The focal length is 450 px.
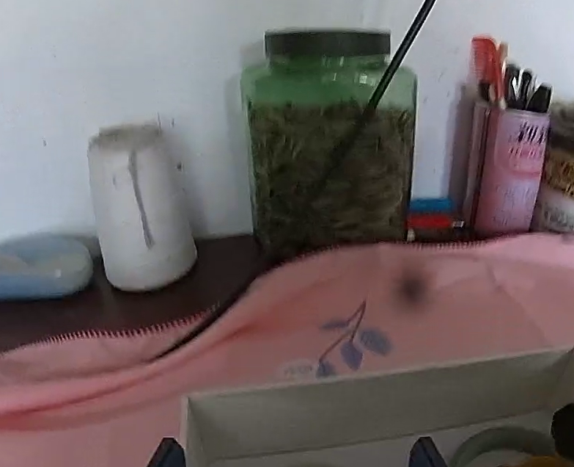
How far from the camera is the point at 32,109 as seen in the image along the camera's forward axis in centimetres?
31.9

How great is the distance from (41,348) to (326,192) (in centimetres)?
21.0

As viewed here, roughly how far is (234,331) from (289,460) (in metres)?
0.088

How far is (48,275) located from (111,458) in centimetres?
18.8

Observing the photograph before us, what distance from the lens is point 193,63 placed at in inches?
12.97

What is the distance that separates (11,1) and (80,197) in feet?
0.608

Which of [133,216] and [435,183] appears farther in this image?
[435,183]

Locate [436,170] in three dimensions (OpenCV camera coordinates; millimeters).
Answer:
(136, -62, 400)

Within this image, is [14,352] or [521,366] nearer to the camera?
[521,366]

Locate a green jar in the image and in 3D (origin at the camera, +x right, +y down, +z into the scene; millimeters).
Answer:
(330, 147), at (28, -56, 288)

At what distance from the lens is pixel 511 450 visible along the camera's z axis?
0.585 feet

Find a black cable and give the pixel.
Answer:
[193,332]

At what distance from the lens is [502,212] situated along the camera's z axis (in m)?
0.354

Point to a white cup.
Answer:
(144, 215)

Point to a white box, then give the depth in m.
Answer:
(370, 386), 0.176 m

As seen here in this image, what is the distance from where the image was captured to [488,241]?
1.101ft

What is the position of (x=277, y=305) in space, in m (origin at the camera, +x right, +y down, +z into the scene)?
(-0.006, 0.043, 0.270)

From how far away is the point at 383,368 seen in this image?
0.787 feet

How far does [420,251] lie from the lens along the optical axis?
31.3 centimetres

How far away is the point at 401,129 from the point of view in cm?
29.0

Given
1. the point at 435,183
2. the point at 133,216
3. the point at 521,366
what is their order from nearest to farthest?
the point at 521,366 → the point at 133,216 → the point at 435,183
